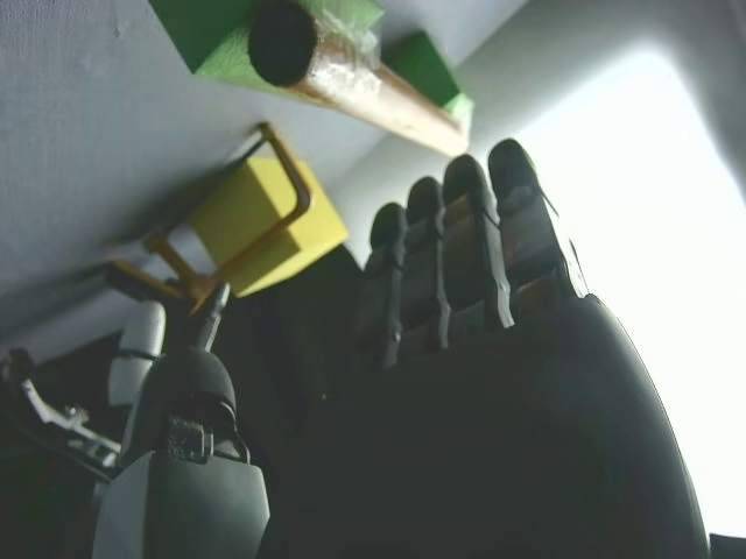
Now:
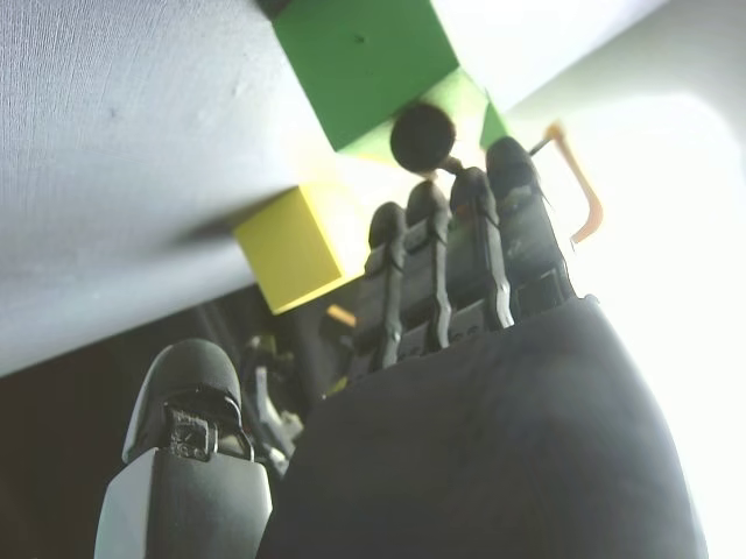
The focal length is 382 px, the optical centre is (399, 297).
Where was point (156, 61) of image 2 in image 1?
out of view
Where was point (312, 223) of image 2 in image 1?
[263, 198]
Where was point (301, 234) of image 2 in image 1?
[253, 212]
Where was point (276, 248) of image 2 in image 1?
[230, 230]
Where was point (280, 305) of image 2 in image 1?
[241, 290]
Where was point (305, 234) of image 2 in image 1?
[258, 211]
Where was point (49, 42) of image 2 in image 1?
out of view
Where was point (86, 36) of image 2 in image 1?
out of view
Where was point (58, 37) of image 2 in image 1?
out of view
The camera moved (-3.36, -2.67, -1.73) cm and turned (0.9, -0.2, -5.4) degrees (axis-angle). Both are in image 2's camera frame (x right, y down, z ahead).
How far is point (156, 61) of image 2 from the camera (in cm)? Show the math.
Match in image 1: out of view, so can't triangulate
Estimated depth ≈ 14.4 cm
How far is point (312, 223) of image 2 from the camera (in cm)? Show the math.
Match in image 1: (263, 198)
Lens distortion: small
Corrected for the turn = (263, 198) rotated by (-0.9, 0.2, 5.4) degrees = (275, 192)
Disparity in x = 275 − 312 = -37 px
Pixels from centre = 275 − 399 = -124 px
Depth = (focal length × move right − pixels from centre × move ahead) ÷ disparity = (382 × (-3.36) − (-124) × (-1.73)) ÷ (-37) = (-1283.52 − 214.52) ÷ (-37) = -1498.04 ÷ (-37) = 40.5 cm
